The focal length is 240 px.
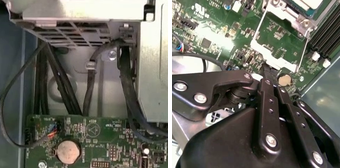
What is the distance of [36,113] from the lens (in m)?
0.224

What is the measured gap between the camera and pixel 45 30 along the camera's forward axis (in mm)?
163

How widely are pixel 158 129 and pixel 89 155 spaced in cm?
7.9

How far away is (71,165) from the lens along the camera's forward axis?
0.209 m

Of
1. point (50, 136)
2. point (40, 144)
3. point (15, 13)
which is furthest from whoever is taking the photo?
point (40, 144)

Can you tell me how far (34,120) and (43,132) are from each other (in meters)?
0.013

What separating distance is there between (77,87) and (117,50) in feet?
0.259

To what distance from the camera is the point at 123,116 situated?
8.47 inches

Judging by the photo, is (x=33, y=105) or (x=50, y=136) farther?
(x=33, y=105)

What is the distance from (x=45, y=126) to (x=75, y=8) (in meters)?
0.119

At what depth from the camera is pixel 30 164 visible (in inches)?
8.49

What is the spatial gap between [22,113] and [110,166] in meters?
0.089

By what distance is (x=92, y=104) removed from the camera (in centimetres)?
22.2

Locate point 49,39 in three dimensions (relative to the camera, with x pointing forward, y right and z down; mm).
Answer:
(191, -27, -35)

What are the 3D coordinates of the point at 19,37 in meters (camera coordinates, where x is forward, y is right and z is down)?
(0.204, -0.053, -0.039)

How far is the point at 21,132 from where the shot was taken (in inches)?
8.25

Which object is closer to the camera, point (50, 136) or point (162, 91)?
point (162, 91)

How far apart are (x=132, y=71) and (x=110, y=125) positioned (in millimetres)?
78

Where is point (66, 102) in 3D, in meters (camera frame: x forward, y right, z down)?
(0.221, -0.016, 0.017)

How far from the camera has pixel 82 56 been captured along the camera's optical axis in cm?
22.6

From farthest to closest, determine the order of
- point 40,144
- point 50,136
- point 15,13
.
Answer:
point 40,144 → point 50,136 → point 15,13

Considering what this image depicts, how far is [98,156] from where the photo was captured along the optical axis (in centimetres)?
20.5

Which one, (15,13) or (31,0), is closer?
(31,0)
